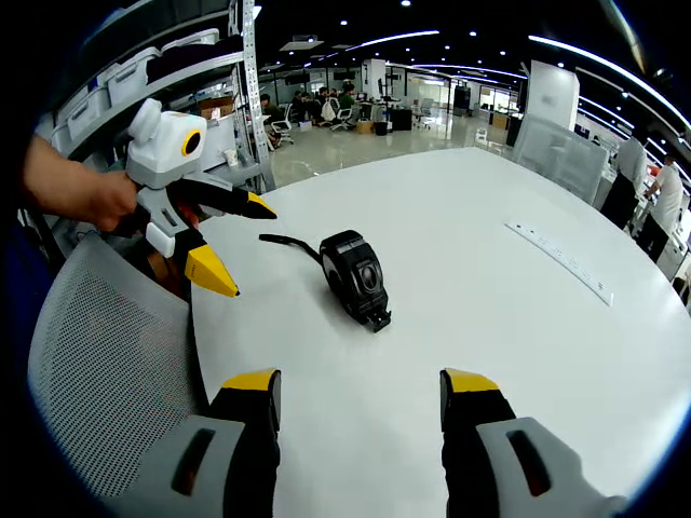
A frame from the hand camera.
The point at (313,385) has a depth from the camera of twenty-one centimetres.
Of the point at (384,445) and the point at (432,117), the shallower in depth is the point at (384,445).
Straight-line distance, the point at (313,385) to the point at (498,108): six hundred eighty centimetres.
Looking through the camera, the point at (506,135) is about three hundred eighty-seven centimetres away.
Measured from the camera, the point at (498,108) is four hundred two centimetres away.
